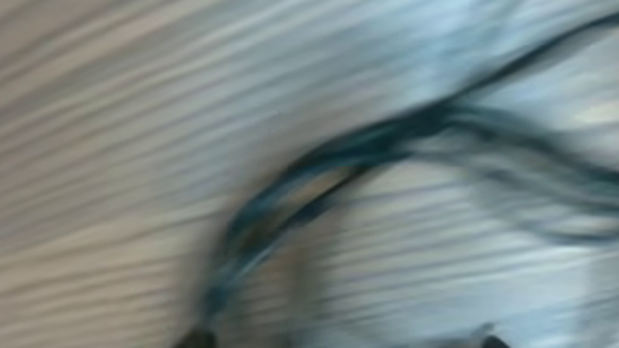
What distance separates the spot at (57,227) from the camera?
24.8 cm.

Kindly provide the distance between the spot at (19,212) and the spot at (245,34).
11.3 cm.

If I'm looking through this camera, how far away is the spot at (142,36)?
23.7 cm.

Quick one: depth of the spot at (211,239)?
24.3 cm.

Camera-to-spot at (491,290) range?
23.6 cm.

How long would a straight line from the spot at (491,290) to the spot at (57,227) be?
17.1 cm.

